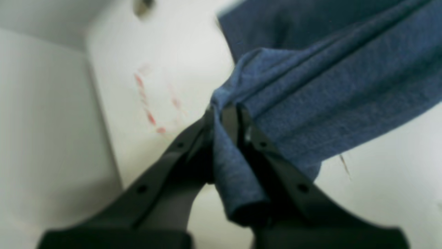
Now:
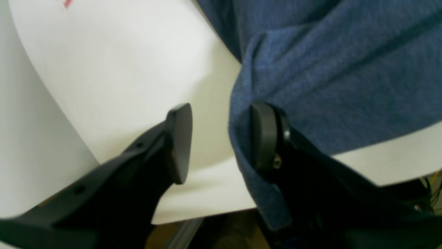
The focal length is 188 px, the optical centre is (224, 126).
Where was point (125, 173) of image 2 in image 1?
on the gripper
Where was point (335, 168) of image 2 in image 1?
on the gripper
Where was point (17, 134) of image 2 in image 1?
[83, 205]
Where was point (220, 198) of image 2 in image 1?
out of view
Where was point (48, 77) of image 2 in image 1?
[123, 165]
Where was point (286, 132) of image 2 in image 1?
on the gripper
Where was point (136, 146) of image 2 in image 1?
on the gripper
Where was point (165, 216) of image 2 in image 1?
out of view
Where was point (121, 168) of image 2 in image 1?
on the gripper
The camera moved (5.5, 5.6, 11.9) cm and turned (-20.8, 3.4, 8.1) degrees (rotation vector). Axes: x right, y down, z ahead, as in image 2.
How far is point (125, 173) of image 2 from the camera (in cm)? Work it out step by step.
In image 1: it moves with the camera, so can't triangulate
Depth ≈ 7.0 cm
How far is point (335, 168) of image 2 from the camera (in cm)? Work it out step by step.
In image 1: it moves with the camera, so can't triangulate
Depth ≈ 6.7 cm
